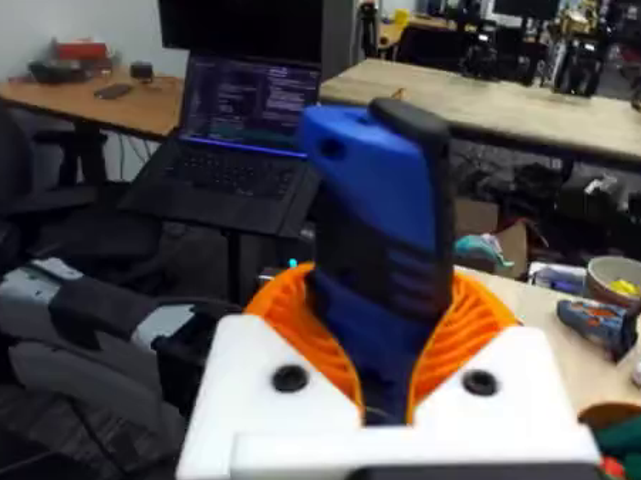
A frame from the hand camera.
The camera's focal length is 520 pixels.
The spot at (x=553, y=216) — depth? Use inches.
92.8
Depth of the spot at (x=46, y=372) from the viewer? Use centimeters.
49.5
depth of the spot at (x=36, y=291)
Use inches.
18.3
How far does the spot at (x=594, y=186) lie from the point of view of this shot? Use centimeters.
227.5
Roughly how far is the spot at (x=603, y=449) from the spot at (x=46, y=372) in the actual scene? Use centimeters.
54.0
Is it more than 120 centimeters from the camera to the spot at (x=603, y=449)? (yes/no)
No.
